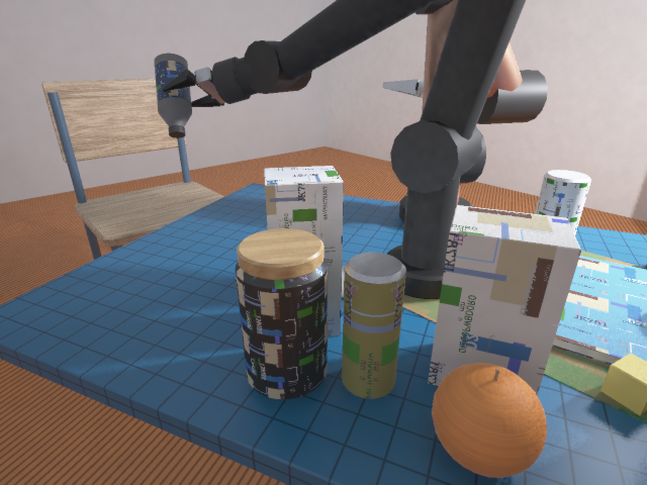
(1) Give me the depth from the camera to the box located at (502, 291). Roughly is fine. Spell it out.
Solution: Three hundred twenty-seven millimetres.
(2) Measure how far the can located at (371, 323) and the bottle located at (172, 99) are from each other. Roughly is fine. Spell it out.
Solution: Six hundred seven millimetres.
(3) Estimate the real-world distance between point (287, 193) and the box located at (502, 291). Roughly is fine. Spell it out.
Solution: Two hundred ten millimetres.
